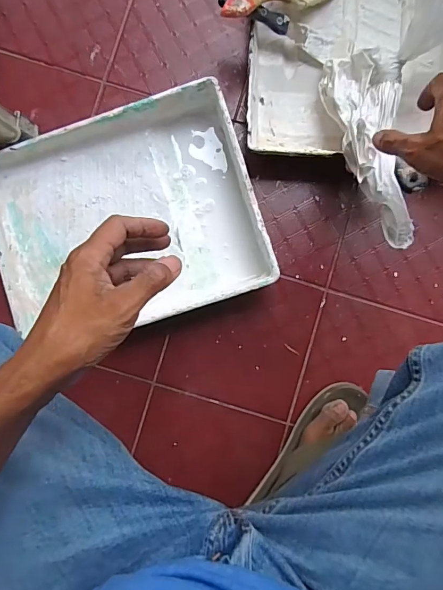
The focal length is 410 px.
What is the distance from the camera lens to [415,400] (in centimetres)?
31.7

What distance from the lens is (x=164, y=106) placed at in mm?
521

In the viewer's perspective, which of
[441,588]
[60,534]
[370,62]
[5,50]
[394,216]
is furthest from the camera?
[5,50]

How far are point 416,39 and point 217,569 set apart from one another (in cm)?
58.1

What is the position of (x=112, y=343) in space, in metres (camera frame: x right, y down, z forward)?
(-0.067, 0.030, 0.257)

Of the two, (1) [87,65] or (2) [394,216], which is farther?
(1) [87,65]

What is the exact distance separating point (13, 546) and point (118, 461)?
3.72 inches

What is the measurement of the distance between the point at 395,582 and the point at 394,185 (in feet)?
1.217

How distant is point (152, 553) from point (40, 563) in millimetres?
87

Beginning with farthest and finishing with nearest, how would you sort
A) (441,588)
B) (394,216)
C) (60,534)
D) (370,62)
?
(370,62)
(394,216)
(60,534)
(441,588)

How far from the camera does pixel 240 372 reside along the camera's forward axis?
60.3 cm

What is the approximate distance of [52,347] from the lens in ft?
0.803

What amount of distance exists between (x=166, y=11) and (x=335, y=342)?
1.823ft

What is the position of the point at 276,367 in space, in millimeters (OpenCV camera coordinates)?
(80, 104, 603)

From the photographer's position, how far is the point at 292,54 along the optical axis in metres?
0.560

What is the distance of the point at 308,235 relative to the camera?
59.8cm

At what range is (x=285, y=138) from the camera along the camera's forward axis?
58.7 cm

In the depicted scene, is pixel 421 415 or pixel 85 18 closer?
pixel 421 415

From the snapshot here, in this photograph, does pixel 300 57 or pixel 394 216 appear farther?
pixel 300 57

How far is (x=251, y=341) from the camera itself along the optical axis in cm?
60.2

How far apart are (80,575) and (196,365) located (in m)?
0.299

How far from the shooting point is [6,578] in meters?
0.338

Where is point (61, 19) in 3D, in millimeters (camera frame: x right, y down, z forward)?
(-241, -415, 587)
